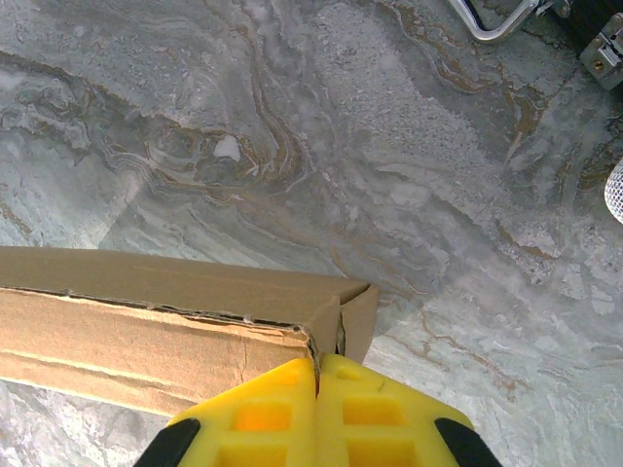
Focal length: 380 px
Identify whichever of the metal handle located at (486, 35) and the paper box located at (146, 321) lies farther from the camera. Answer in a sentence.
Of the metal handle located at (486, 35) and the paper box located at (146, 321), the camera is farther from the metal handle.
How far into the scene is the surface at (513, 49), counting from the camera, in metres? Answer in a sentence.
Measured from the camera, the surface at (513, 49) is 0.238 metres away.
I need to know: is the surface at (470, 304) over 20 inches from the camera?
Nope.
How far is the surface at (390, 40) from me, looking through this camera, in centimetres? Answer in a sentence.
Along the camera's viewing axis, the surface at (390, 40) is 25.7 centimetres out.
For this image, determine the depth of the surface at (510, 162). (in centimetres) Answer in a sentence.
Looking through the camera, the surface at (510, 162) is about 23.3 centimetres away.
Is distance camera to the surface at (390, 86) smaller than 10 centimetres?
Nope.
